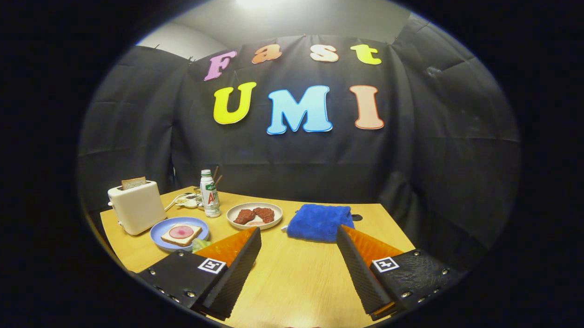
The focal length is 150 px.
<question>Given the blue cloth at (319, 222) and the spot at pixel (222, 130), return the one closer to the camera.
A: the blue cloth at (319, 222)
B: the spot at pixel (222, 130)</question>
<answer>A</answer>
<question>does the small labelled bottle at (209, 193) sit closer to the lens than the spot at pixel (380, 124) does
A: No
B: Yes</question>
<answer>B</answer>
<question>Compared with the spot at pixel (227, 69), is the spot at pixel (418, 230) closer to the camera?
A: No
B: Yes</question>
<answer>B</answer>
